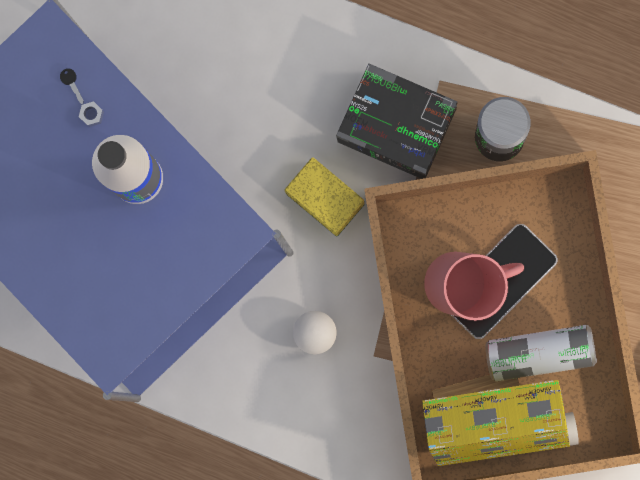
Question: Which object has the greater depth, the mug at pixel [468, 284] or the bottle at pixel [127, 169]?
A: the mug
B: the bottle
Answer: A

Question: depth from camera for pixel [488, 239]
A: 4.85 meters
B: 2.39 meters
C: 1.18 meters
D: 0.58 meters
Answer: B

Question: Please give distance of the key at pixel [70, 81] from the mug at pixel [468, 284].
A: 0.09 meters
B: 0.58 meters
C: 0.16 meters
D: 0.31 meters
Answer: B

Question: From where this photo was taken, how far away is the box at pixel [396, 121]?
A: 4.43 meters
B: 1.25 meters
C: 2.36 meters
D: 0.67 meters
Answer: C

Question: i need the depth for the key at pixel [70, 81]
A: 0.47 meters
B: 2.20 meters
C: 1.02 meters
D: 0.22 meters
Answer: B

